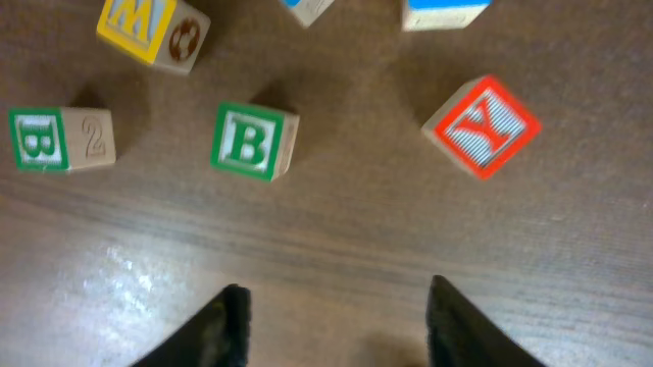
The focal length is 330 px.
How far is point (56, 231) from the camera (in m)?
0.205
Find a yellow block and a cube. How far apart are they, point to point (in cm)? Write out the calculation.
Yellow block: pixel (120, 27), depth ≈ 14.3 cm
Cube: pixel (255, 128), depth ≈ 14.3 cm
Offset across the image ≈ 7.4 cm
Depth offset = 14.3 − 14.3 = 0.0 cm
Distance = √(offset across the image² + depth offset²) = √(7.4² + 0.0²) = 7.4 cm
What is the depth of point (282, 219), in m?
0.182
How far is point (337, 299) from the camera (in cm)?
18.7
